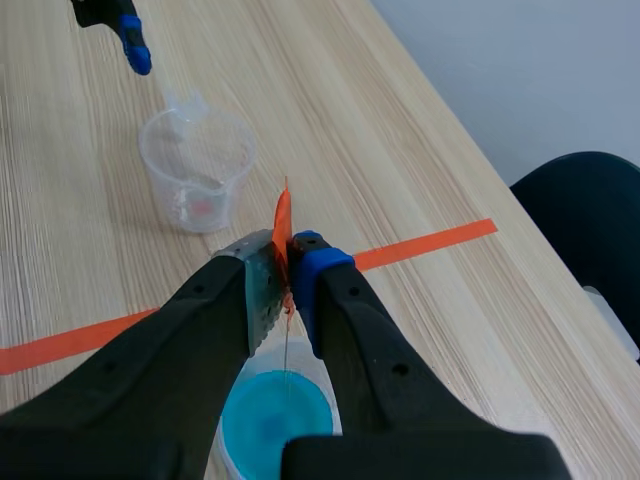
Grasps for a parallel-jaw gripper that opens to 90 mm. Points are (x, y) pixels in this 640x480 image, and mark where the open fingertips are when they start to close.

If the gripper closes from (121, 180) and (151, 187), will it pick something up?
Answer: No

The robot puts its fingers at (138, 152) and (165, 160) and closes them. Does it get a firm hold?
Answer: Yes

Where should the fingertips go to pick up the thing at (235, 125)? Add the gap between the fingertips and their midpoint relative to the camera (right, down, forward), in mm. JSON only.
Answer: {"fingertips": [[221, 162], [274, 177]], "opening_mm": 50, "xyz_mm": [-71, -62, 358]}

